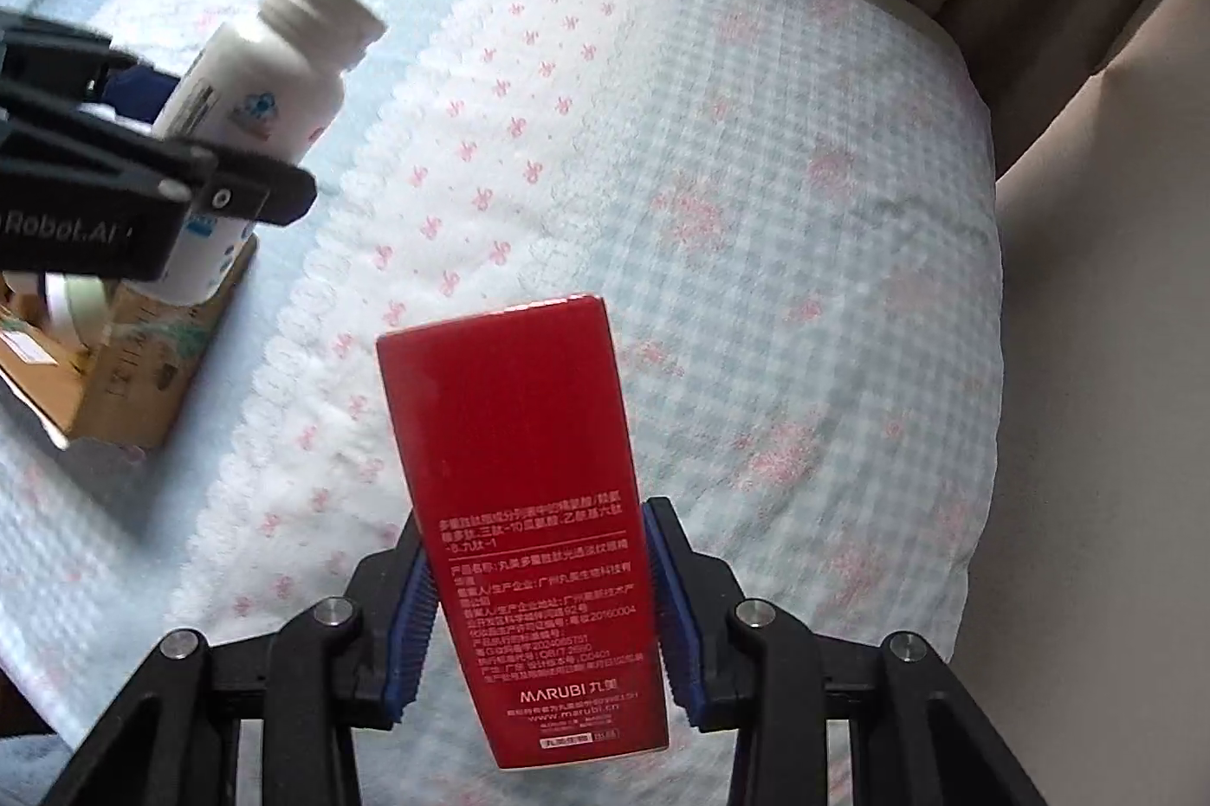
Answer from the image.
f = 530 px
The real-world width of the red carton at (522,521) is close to 3.8 cm.
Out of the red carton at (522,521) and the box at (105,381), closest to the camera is the red carton.
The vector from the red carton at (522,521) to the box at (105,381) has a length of 27.6 cm.
